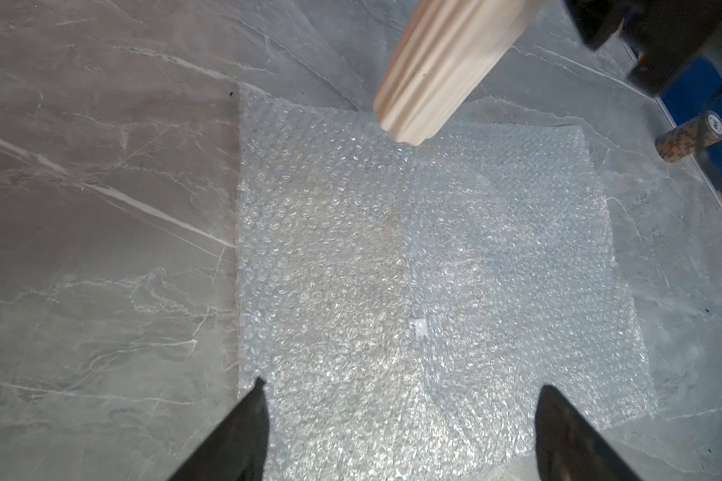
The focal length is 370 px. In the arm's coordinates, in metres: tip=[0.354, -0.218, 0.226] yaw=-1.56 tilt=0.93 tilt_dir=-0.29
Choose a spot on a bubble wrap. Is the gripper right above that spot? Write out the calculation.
Bubble wrap: at (434, 290)
Spot straight below the gripper: (303, 382)
Offset right in the picture ≈ 0.106 m
Offset up in the picture ≈ 0.068 m
Picture right, in the arm's axes = (cos(yaw), sin(yaw)) = (cos(-1.56), sin(-1.56)) = (0.011, -1.000)
Picture up, in the arm's axes = (-sin(yaw), cos(yaw)) = (1.000, 0.011)
Move = offset right * picture right + offset up * picture up = 0.106 * (0.011, -1.000) + 0.068 * (1.000, 0.011) = (0.069, -0.105) m
New position = tip + move = (0.354, -0.218) + (0.069, -0.105) = (0.423, -0.323) m
Distance to move = sqrt(0.069^2 + (-0.105)^2) = 0.126 m
Lined up (within 0.02 m)? 0.126 >= 0.02, so no
